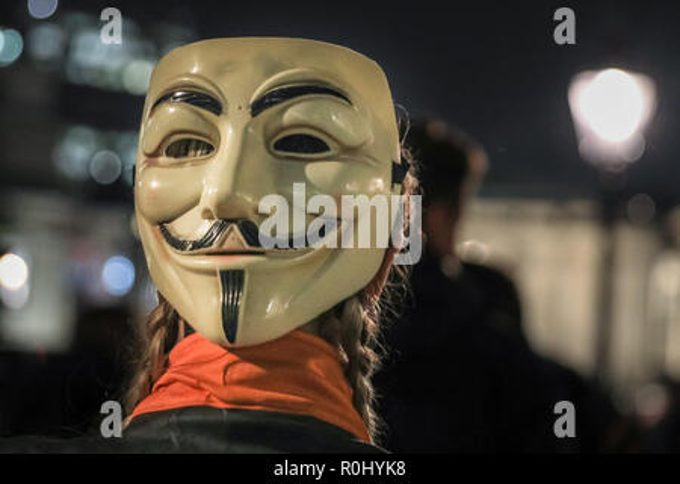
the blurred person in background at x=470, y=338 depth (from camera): 244.4 centimeters
